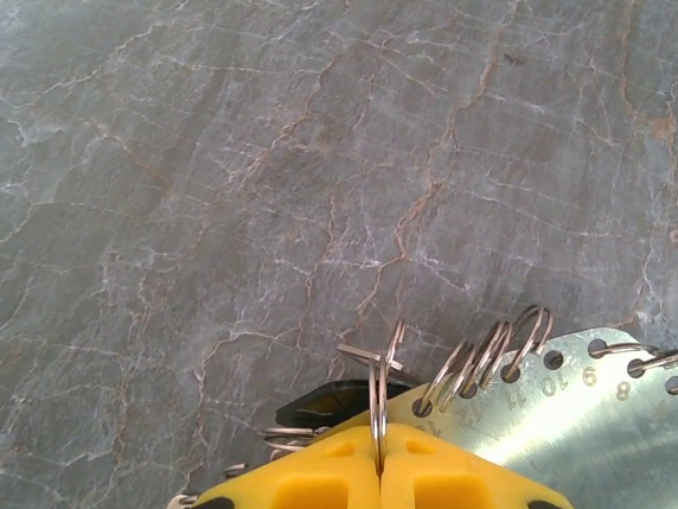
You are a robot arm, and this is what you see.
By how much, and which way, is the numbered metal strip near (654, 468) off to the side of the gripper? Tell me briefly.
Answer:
My estimate is 7.3cm right.
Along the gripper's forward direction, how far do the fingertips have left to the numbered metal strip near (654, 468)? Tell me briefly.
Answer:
Roughly 2.0cm ahead of the tips.
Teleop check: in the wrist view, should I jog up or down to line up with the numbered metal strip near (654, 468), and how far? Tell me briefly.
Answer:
Just 2.7cm down.
